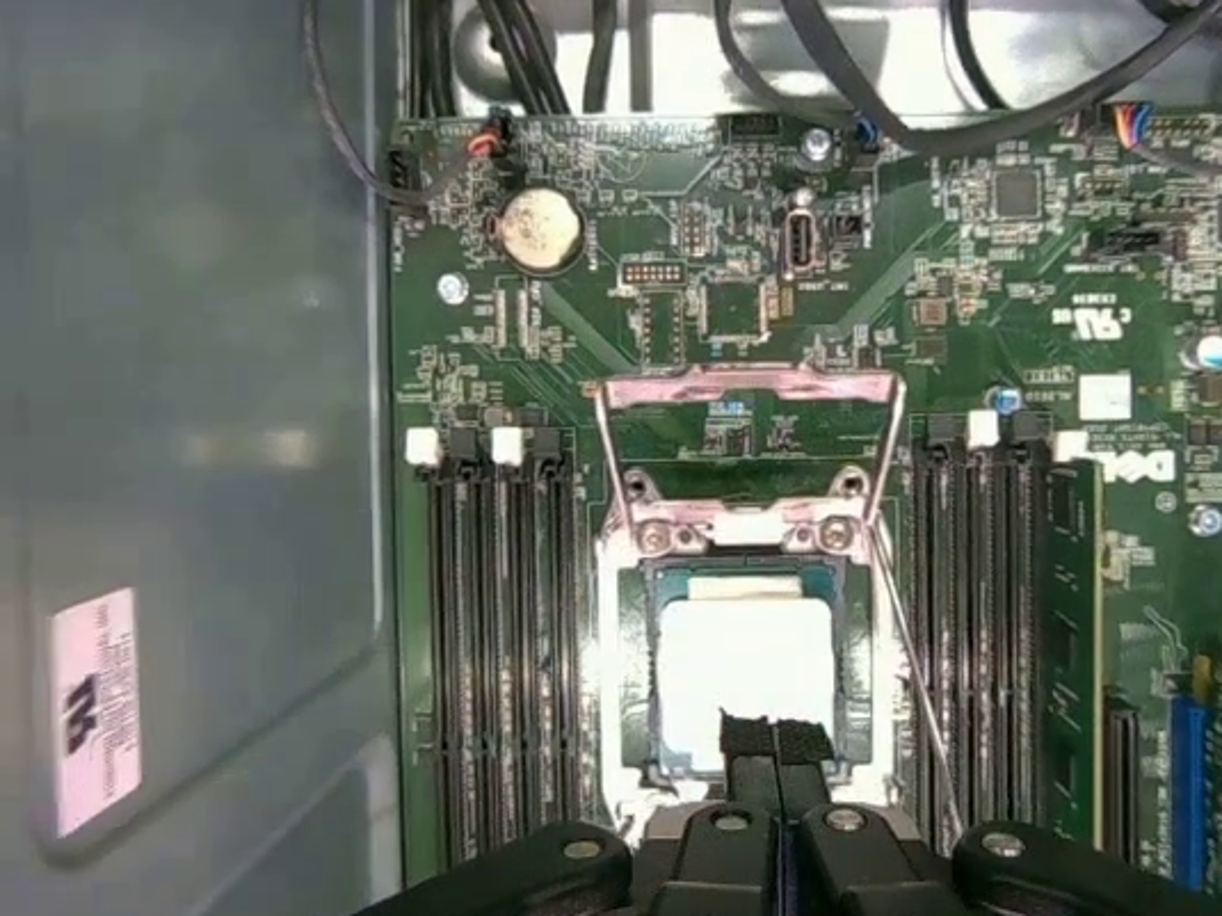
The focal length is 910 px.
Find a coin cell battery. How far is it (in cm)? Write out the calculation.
Pixel: (540, 231)
Edges: (501, 210), (581, 250)
Apparent size = √((581 − 501)² + (250 − 210)²) = 89 px
Real size ≈ 2.3 cm
Depth = focal length × real size ÷ apparent size = 910 × 2.3 ÷ 89 = 23.5 cm
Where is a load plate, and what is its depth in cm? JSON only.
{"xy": [748, 382], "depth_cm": 23.3}
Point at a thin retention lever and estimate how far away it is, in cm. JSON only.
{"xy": [912, 663], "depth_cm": 23.5}
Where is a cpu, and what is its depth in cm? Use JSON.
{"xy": [734, 675], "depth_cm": 22.9}
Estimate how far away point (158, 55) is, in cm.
13.6
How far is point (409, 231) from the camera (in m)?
0.235
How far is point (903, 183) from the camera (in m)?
0.236
